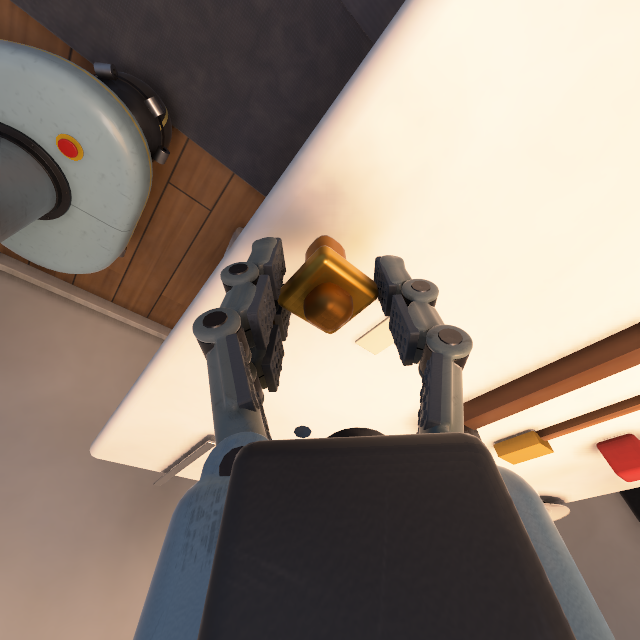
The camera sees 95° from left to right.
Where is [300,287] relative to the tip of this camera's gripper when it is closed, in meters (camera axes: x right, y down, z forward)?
(-0.014, 0.004, -0.017)

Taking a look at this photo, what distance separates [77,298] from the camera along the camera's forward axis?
43.93 inches

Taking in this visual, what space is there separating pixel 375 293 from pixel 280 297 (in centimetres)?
4.3

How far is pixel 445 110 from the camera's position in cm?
15.8

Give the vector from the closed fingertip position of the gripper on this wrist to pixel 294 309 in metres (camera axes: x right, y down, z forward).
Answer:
(-0.017, 0.013, -0.008)

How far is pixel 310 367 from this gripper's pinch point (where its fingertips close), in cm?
18.3

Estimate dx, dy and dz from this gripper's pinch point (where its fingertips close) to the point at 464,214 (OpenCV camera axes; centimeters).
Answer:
(9.3, -5.4, 5.4)

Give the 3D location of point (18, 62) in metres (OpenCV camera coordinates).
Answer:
(-0.517, -0.441, 0.500)

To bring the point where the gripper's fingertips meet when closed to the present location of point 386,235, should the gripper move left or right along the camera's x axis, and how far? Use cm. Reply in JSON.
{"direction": "right", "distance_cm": 4.2}

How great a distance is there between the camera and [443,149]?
17.1 cm

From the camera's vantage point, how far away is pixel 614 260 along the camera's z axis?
22.6 cm

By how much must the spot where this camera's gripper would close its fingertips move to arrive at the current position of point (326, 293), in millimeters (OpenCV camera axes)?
(-3, 7, -24)

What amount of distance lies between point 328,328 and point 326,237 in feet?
0.178

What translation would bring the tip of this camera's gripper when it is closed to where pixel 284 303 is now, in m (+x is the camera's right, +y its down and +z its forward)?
(-0.022, 0.011, -0.011)

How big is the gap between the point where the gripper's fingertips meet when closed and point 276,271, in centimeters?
3.1

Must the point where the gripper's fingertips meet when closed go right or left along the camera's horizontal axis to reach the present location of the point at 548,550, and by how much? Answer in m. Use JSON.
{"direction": "right", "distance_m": 0.028}

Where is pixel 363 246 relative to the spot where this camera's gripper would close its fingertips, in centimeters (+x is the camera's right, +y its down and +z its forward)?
(2.6, -3.6, 7.0)

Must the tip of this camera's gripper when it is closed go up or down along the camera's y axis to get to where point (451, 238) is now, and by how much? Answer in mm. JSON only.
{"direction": "up", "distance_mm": 41}

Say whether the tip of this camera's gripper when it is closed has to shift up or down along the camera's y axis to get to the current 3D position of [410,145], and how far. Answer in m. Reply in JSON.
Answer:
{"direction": "up", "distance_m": 0.083}

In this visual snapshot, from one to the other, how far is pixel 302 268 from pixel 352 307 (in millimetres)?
28
